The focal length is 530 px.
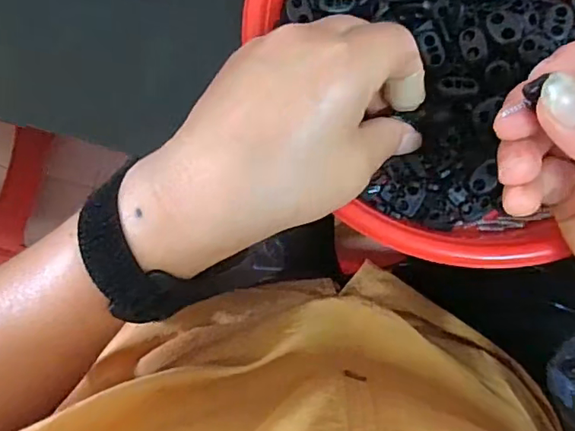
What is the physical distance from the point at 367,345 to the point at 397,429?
0.077 meters

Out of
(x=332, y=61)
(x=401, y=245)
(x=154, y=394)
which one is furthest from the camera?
(x=401, y=245)

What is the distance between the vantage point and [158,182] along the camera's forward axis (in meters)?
0.217

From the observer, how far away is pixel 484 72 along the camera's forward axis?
27.9 centimetres

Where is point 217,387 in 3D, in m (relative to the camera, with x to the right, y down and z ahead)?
(-0.034, 0.081, 0.257)

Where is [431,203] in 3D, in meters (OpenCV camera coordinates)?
(0.076, -0.007, 0.286)

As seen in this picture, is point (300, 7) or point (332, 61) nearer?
point (332, 61)

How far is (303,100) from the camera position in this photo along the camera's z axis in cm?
20.8

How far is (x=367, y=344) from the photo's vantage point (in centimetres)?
32.2

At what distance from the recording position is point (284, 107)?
208mm

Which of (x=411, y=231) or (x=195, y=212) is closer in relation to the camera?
(x=195, y=212)

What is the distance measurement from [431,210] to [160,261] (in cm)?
14.7

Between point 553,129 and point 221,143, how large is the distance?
127 mm

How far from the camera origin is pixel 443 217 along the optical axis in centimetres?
28.8

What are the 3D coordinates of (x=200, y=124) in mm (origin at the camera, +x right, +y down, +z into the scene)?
(-37, -39, 223)

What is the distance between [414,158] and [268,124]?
4.56 inches

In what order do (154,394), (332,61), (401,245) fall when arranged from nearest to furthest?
(332,61) → (154,394) → (401,245)

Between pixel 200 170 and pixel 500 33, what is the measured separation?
6.85 inches

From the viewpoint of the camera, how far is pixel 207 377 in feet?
0.837

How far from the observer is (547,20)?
287mm

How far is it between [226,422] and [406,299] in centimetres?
18.2

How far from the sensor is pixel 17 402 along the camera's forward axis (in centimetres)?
26.2

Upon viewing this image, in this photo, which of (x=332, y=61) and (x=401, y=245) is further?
(x=401, y=245)
